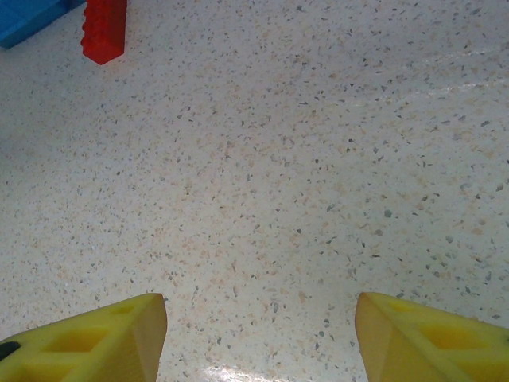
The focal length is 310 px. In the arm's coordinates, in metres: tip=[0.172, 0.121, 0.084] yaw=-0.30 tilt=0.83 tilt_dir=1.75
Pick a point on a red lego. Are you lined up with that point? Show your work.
Red lego: at (103, 41)
Where the gripper would land if lowered vertically: (327, 295)
Offset right in the picture ≈ -0.175 m
Offset up in the picture ≈ 0.206 m
Picture right, in the arm's axes = (cos(yaw), sin(yaw)) = (cos(-0.30), sin(-0.30)) = (0.955, -0.296)
Picture up, in the arm's axes = (-sin(yaw), cos(yaw)) = (0.296, 0.955)
Move = offset right × picture right + offset up × picture up = -0.175 × (0.955, -0.296) + 0.206 × (0.296, 0.955) = (-0.106, 0.249) m
Target = tip + move = (0.172, 0.121) + (-0.106, 0.249) = (0.066, 0.370) m
Length of the move = √((-0.106)² + 0.249²) = 0.271 m
Lined up (within 0.02 m)? 0.271 ≥ 0.02, so no
